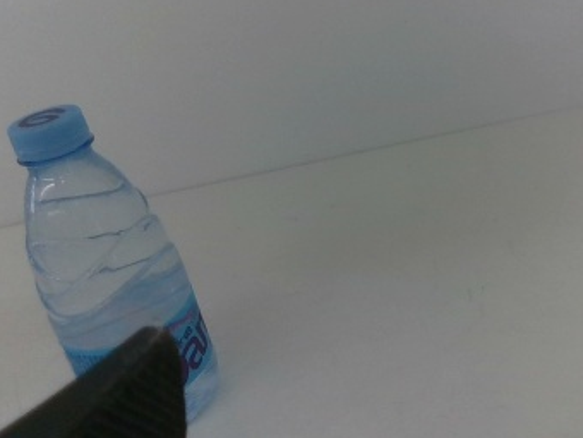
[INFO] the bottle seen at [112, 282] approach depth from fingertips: 7.9 in
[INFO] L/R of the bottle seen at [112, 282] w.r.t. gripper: Left
